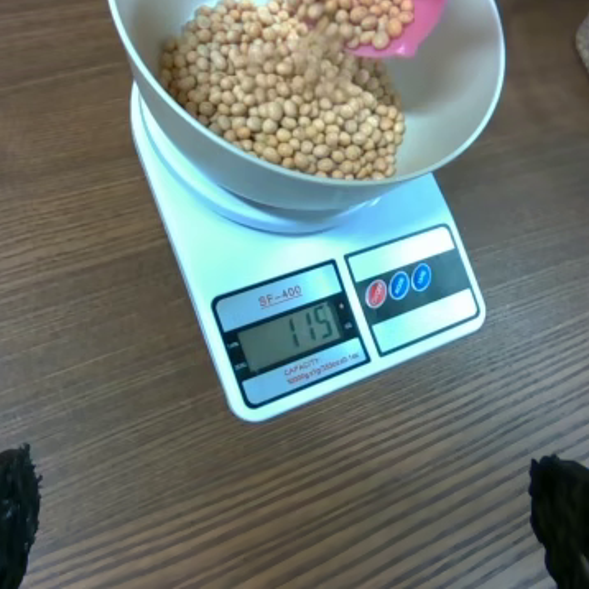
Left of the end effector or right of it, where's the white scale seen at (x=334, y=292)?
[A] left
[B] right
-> B
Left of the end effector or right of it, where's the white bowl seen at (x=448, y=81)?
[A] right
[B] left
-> A
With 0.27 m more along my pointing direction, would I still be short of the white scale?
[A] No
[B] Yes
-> A
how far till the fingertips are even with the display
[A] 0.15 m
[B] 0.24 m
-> A
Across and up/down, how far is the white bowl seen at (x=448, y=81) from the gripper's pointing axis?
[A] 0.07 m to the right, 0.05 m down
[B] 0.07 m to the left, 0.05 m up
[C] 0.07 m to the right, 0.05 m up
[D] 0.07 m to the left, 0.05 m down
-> C
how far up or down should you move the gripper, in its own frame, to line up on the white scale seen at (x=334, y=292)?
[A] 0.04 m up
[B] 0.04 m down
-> B
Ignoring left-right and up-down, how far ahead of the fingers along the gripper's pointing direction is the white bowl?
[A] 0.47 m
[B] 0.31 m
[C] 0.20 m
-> C
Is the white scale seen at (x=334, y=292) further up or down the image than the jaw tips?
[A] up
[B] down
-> A
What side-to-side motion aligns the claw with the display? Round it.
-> 0.01 m to the left
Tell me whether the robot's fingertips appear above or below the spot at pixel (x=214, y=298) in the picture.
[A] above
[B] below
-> B
